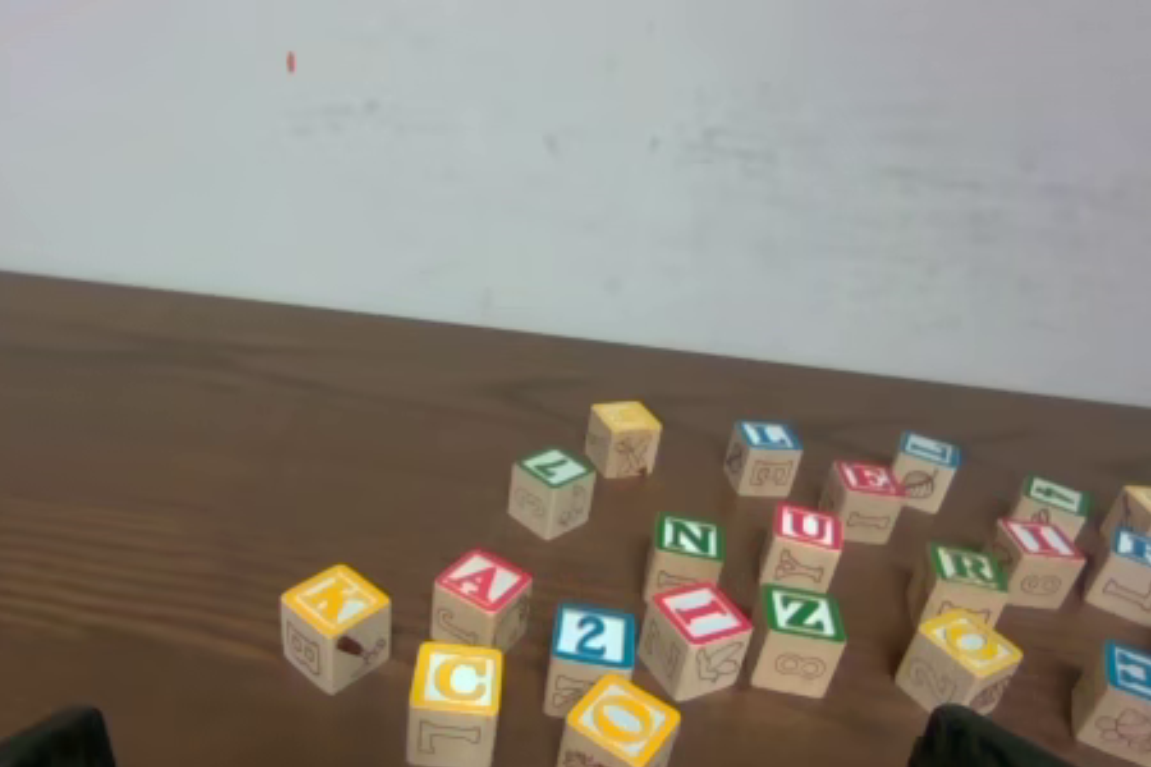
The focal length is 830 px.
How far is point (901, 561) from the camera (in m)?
0.41
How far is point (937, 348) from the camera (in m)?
0.60
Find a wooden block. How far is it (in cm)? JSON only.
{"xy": [617, 742], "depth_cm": 26.5}
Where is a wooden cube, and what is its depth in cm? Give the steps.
Location: (696, 627)
Endpoints: (652, 600), (733, 682)
Size in the image = √((733 − 652)² + (682 − 600)²) = 115 px
True size ≈ 4.6 cm
Depth = focal length × true size / size in the image = 830 × 4.6 / 115 = 33.2 cm
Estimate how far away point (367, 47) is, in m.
0.53
